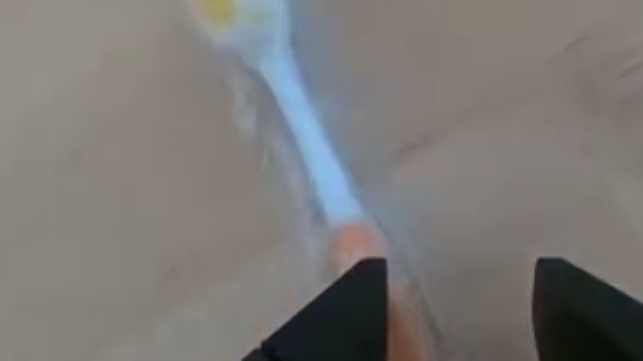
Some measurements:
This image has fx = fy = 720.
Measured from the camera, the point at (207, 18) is 13.9 cm away.
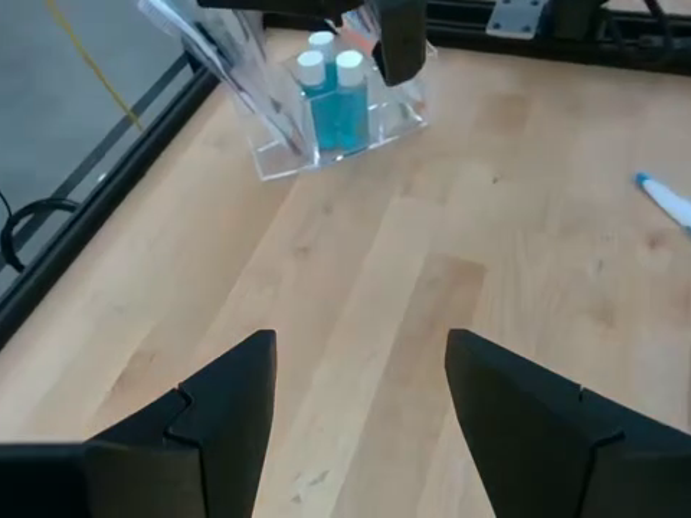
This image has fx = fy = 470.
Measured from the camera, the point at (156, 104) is 198.7 cm away.
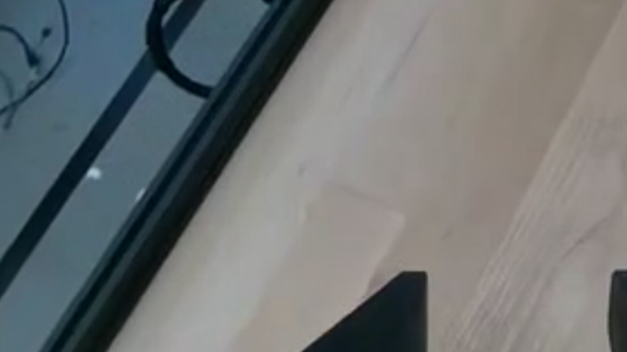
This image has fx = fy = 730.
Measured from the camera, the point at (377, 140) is 36.5 cm away.
